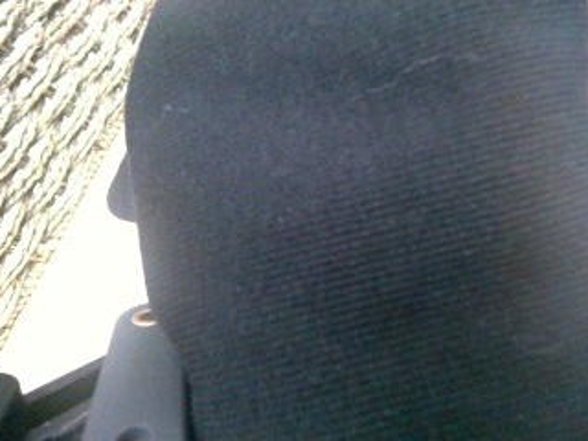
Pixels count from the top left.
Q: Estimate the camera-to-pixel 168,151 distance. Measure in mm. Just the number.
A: 64
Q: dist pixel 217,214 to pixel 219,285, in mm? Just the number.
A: 11
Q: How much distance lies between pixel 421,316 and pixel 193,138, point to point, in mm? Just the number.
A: 43
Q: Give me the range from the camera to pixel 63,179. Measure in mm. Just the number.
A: 156
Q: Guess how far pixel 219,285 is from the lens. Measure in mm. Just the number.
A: 61
